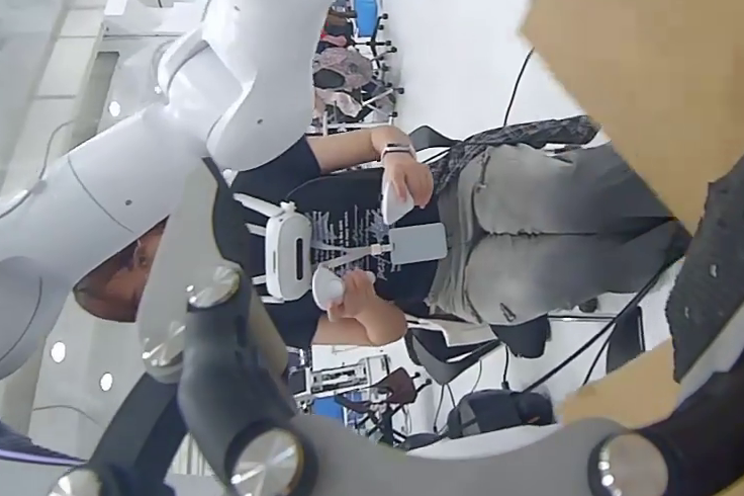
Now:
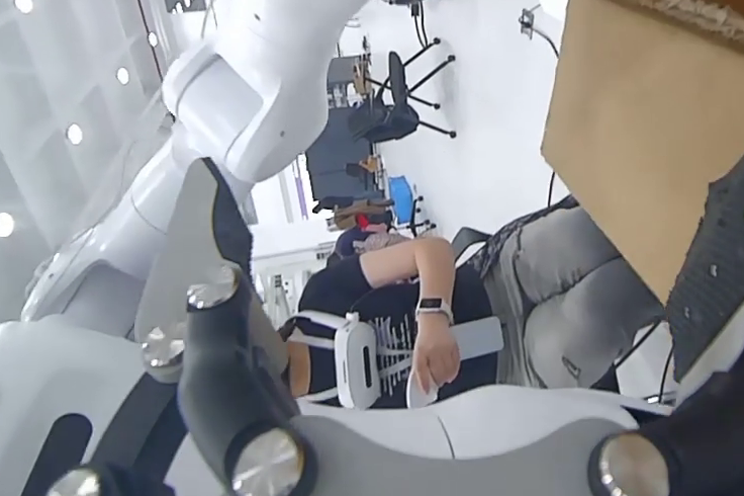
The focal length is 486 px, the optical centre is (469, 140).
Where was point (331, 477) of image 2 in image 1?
on the gripper
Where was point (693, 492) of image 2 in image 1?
on the gripper
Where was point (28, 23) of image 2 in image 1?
out of view
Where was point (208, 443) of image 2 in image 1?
on the gripper
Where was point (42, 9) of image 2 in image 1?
out of view
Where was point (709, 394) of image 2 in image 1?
on the gripper
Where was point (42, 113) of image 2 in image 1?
out of view
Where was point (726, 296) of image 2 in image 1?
on the gripper
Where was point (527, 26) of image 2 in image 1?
out of view
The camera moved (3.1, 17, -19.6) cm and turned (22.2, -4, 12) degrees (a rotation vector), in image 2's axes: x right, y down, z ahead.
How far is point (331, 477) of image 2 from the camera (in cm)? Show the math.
In image 1: it moves with the camera, so can't triangulate
Estimated depth ≈ 5.8 cm
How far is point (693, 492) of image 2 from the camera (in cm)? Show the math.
In image 1: it moves with the camera, so can't triangulate
Estimated depth ≈ 5.4 cm
